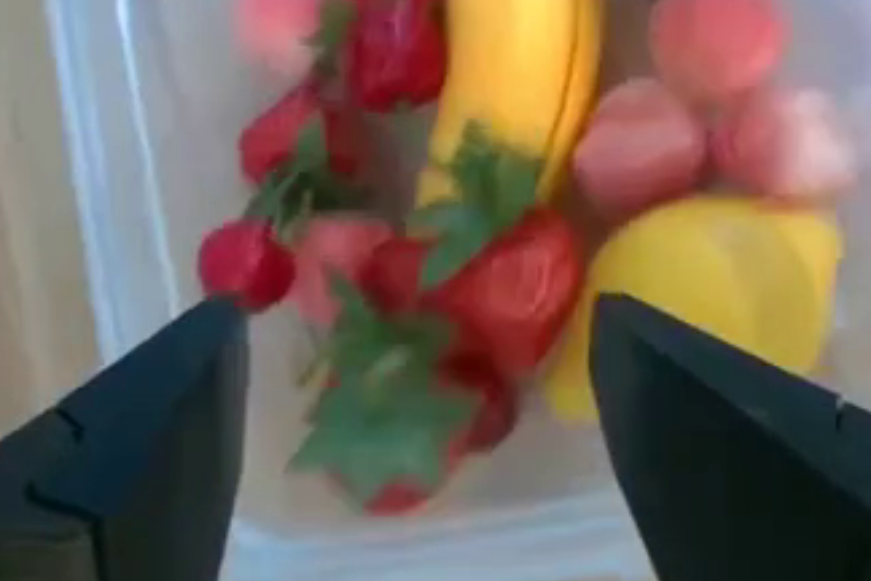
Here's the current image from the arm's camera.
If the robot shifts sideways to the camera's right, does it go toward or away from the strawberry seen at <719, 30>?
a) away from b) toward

b) toward

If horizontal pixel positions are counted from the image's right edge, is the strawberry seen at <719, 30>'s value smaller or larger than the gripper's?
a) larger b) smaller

b) smaller

